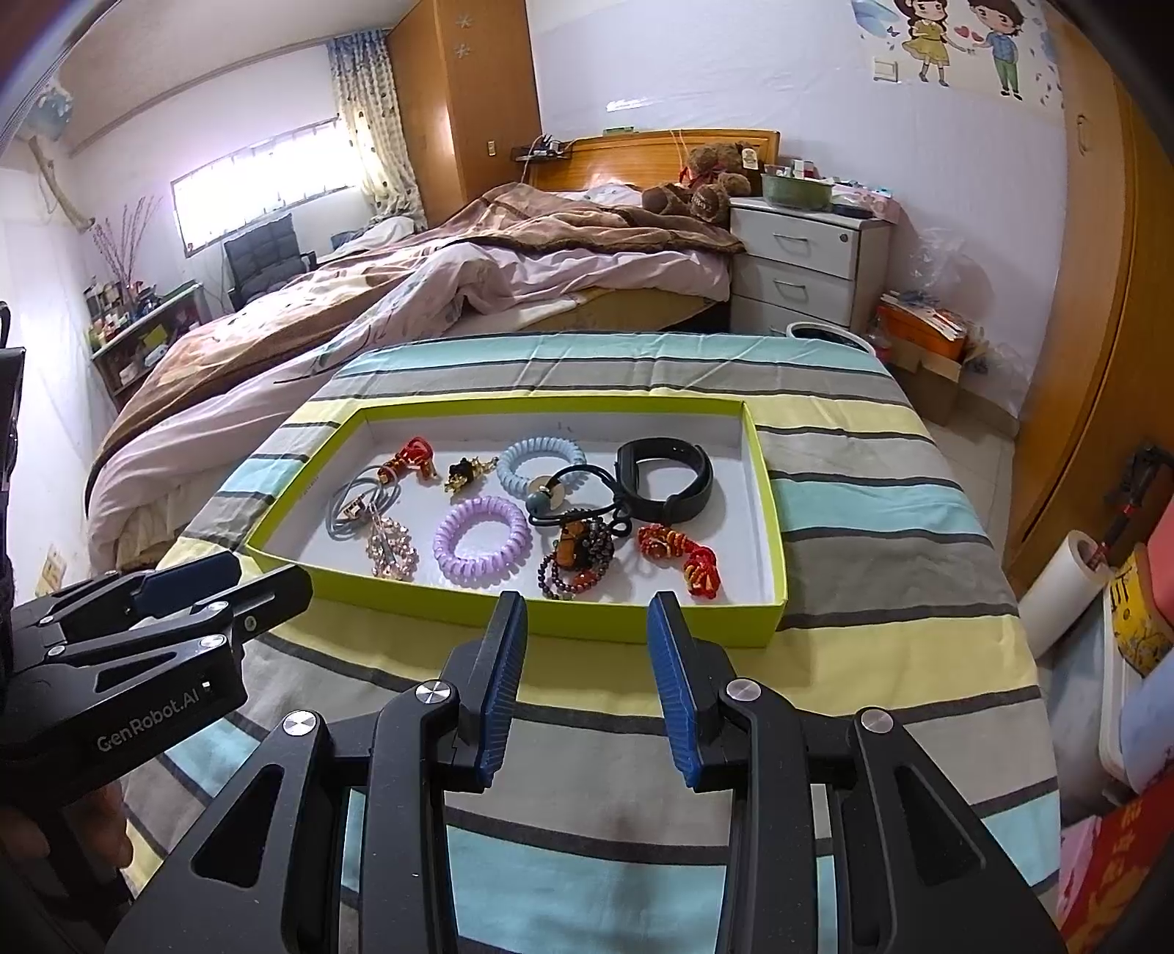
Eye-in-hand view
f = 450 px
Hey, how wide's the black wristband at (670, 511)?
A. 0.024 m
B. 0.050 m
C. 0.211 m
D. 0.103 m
B
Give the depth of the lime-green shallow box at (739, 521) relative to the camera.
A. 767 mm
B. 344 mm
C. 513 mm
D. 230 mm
D
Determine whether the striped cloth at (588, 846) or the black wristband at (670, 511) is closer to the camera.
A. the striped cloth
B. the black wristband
A
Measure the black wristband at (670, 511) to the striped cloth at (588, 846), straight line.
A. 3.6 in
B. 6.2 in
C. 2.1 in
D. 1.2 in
B
